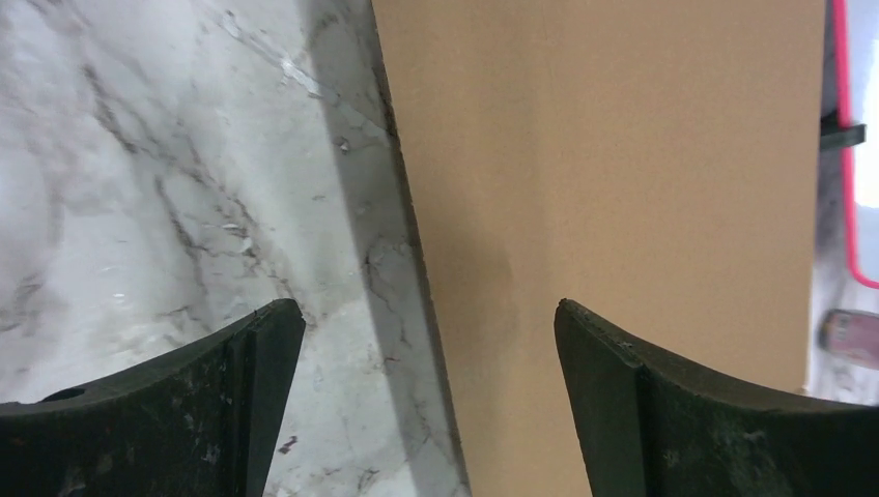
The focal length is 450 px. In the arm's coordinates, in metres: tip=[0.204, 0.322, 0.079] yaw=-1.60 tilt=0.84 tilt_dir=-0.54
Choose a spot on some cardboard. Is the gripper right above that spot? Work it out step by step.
Cardboard: at (608, 119)
Spot straight below the gripper: (363, 272)
Gap right in the image: about 0.080 m
Gap up in the image: about 0.064 m
Image right, in the arm's axes = (cos(yaw), sin(yaw)) = (cos(-1.60), sin(-1.60)) = (-0.029, -1.000)
Image up, in the arm's axes = (-sin(yaw), cos(yaw)) = (1.000, -0.029)
Move = gap right * image right + gap up * image up = 0.080 * (-0.029, -1.000) + 0.064 * (1.000, -0.029) = (0.062, -0.082) m
Target = tip + move = (0.204, 0.322) + (0.062, -0.082) = (0.266, 0.240) m
Length of the move = sqrt(0.062^2 + (-0.082)^2) = 0.103 m
Lined up (within 0.02 m)? 0.103 >= 0.02, so no
